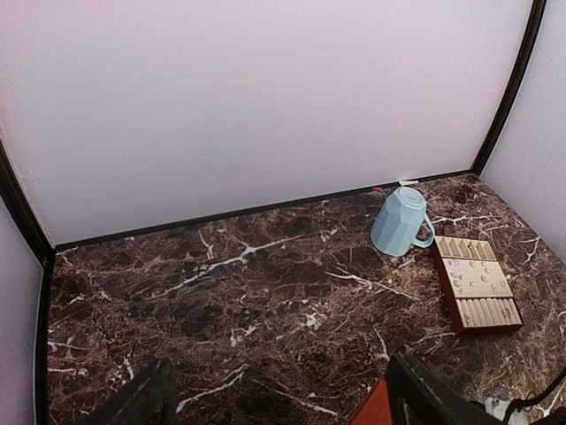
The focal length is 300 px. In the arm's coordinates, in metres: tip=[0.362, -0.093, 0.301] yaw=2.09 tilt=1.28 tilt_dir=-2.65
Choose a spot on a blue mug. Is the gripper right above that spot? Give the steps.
Blue mug: at (401, 216)
Spot straight below the gripper: below the picture
Error right in the picture: about 0.223 m
Error up in the picture: about 0.322 m
Picture right, in the arm's axes = (cos(yaw), sin(yaw)) = (cos(2.09), sin(2.09)) = (-0.496, 0.868)
Picture up, in the arm's axes = (-sin(yaw), cos(yaw)) = (-0.868, -0.496)
Move = error right * picture right + error up * picture up = 0.223 * (-0.496, 0.868) + 0.322 * (-0.868, -0.496) = (-0.390, 0.034) m
New position = tip + move = (0.362, -0.093) + (-0.390, 0.034) = (-0.028, -0.059) m
Distance to move = sqrt((-0.390)^2 + 0.034^2) = 0.391 m
Lined up (within 0.02 m)? 0.391 >= 0.02, so no
